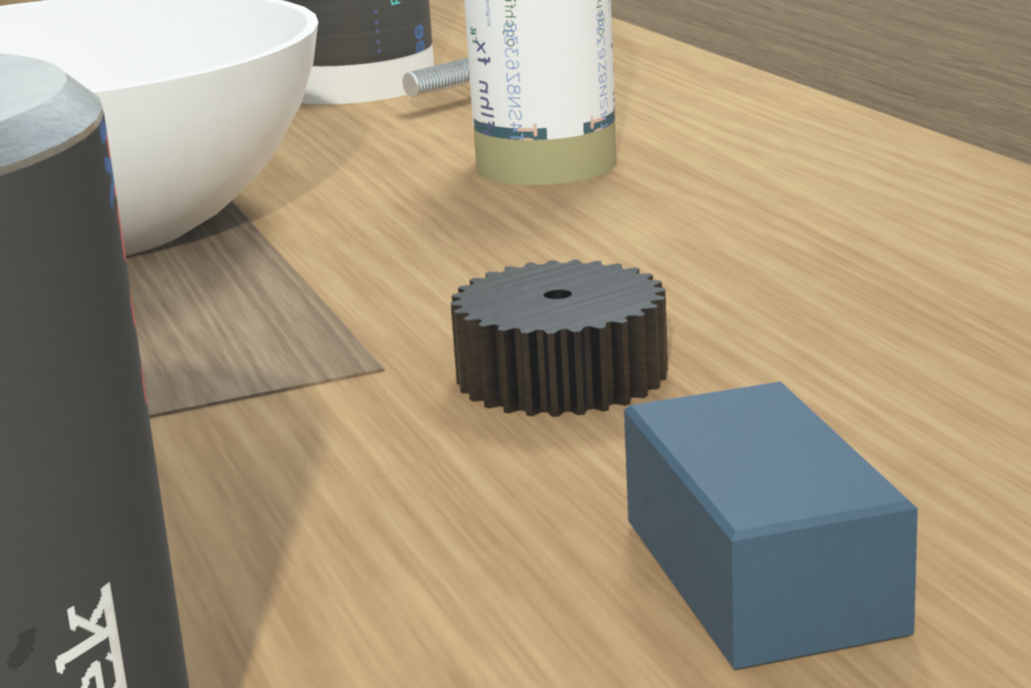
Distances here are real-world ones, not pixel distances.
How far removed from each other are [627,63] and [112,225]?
51.5cm

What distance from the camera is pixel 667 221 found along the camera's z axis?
20.40 inches

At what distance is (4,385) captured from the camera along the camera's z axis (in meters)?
0.209

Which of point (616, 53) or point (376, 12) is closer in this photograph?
point (376, 12)

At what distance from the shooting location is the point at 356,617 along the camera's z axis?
1.021ft

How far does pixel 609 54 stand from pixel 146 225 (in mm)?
163

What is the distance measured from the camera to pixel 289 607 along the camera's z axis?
0.316 meters

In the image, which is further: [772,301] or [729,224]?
[729,224]

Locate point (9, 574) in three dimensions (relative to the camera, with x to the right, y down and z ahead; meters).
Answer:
(-0.063, 0.028, 0.215)

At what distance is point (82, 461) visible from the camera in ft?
0.726

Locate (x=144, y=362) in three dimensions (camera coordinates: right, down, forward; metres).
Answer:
(-0.092, 0.005, 0.432)

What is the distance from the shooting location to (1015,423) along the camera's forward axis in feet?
1.218

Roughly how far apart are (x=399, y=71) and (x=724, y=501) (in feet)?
1.408

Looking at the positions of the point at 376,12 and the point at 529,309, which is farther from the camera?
the point at 376,12

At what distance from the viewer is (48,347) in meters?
0.213

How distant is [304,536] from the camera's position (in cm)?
34.2

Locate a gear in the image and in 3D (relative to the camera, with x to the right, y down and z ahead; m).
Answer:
(560, 337), at (0.010, -0.002, 0.384)

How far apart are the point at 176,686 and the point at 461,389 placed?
163mm
